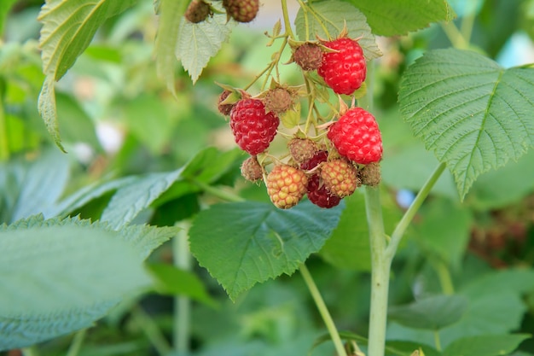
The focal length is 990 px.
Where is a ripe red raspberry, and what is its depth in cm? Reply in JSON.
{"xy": [318, 184], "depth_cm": 37.2}
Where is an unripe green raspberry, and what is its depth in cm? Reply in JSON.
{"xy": [286, 186], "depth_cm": 35.7}
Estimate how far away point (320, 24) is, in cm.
36.9
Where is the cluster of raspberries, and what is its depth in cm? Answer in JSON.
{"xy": [309, 154], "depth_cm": 36.2}
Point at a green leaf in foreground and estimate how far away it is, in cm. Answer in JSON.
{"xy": [258, 240], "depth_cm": 40.1}
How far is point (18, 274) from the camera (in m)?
0.272
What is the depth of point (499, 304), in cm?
57.4
